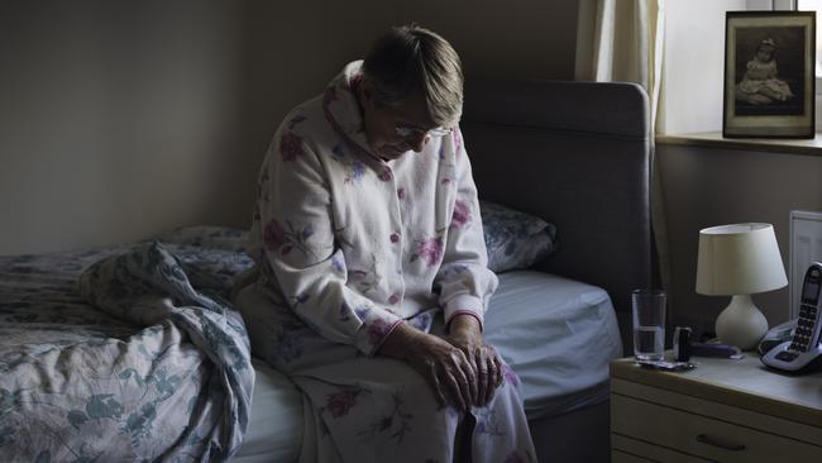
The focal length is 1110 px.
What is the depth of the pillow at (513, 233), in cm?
260.9
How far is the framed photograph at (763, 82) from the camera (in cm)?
246.3
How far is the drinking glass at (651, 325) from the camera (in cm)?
202.7
